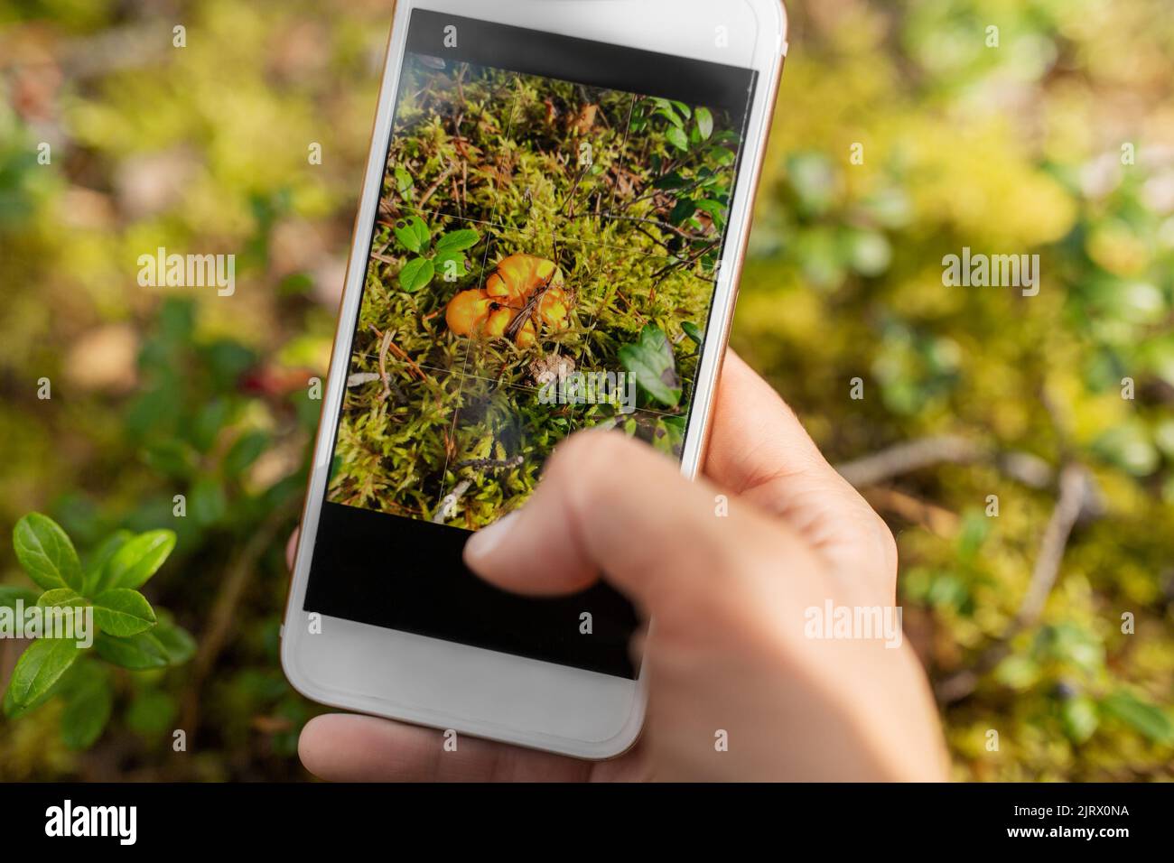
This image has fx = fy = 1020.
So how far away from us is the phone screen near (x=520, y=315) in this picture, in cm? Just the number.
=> 17
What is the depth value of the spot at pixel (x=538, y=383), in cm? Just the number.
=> 17
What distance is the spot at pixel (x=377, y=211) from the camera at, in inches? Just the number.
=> 7
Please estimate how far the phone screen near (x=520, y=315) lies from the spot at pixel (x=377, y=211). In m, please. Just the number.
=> 0.03
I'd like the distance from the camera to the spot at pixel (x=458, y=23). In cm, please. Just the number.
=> 17
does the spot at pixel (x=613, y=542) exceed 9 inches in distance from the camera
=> no
